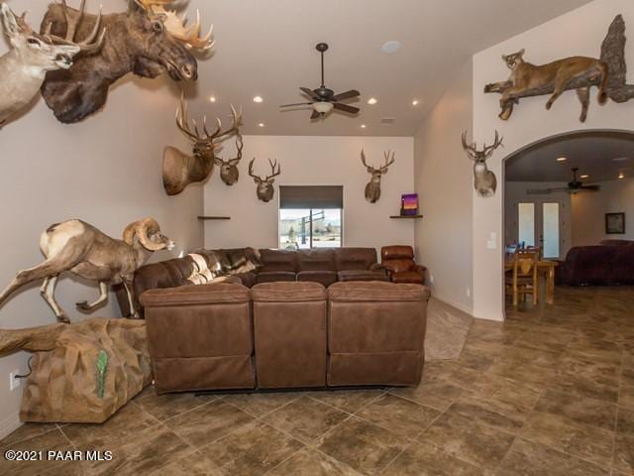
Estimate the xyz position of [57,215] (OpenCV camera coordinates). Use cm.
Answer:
(-216, -19, 253)

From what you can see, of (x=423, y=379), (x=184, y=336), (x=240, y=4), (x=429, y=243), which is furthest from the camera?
(x=429, y=243)

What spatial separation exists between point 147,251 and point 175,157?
2500 mm

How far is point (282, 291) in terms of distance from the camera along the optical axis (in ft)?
7.59

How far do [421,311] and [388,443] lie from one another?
0.91m

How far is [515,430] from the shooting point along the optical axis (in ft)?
6.69

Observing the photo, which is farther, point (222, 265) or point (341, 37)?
point (222, 265)

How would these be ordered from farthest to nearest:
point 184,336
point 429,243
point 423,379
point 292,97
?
point 429,243 > point 292,97 > point 423,379 > point 184,336

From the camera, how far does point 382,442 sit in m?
1.94

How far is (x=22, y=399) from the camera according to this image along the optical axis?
2154 mm

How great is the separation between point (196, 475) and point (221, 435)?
0.33 meters

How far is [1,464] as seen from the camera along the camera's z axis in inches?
70.2

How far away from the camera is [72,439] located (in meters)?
1.98

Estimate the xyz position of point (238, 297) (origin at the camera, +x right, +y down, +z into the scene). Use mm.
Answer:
(-590, 449, 2273)

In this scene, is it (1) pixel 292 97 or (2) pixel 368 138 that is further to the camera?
(2) pixel 368 138

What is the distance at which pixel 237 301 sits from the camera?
89.5 inches

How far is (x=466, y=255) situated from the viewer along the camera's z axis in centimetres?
482

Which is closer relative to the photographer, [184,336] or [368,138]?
[184,336]

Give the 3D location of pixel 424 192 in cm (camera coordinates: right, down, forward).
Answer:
(235, -99, 664)

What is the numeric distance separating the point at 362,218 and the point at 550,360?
4806mm

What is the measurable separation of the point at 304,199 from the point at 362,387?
5.29 metres

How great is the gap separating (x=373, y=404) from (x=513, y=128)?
4107mm

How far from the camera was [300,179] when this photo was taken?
7.29 m
